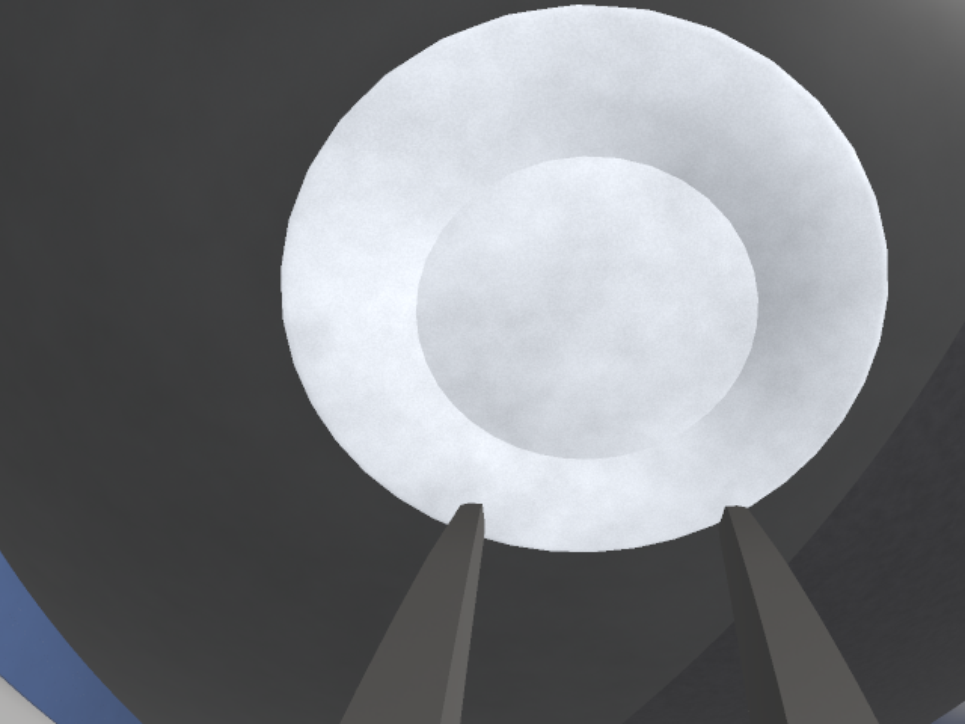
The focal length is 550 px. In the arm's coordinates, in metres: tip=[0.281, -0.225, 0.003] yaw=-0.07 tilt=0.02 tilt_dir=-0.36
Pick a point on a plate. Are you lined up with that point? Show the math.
Plate: pixel (584, 278)
Where the gripper would land: (589, 327)
Offset right in the image ≈ -0.002 m
Offset up in the image ≈ 0.020 m
Image right, in the arm's axes = (cos(yaw), sin(yaw)) = (cos(-0.07), sin(-0.07)) = (0.998, -0.070)
Image up, in the arm's axes = (-sin(yaw), cos(yaw)) = (0.070, 0.998)
Move = offset right × image right + offset up × image up = -0.002 × (0.998, -0.070) + 0.020 × (0.070, 0.998) = (-0.001, 0.020) m
Goal = tip + move = (0.281, -0.225) + (-0.001, 0.020) = (0.280, -0.205) m
Distance to move = √((-0.001)² + 0.020²) = 0.02002 m
Lined up (within 0.02 m)? 0.02002 ≥ 0.02, so no
